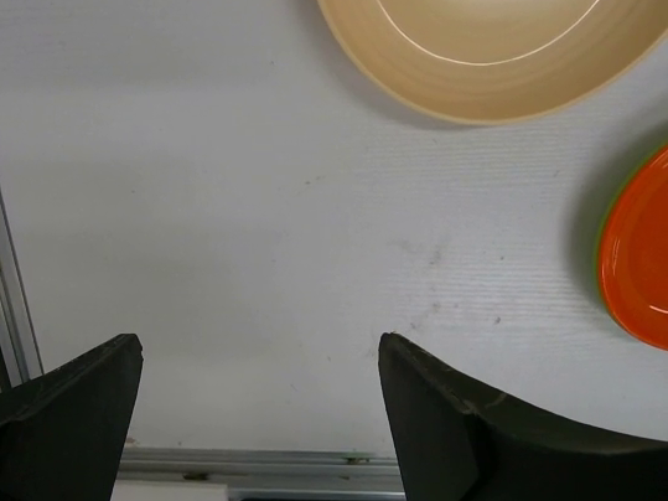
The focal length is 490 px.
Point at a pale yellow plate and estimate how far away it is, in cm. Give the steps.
Position in the image: (487, 55)
Edge pixels: (348, 55), (642, 55)
Apparent size = 642 - 348 = 294 px
Physical size: about 14.5 cm
Depth = focal length * physical size / apparent size = 490 * 14.5 / 294 = 24.2 cm
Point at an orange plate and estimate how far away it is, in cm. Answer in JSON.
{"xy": [633, 246], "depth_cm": 28.7}
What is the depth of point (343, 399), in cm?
35.9
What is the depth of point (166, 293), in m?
0.333
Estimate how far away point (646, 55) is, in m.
0.238
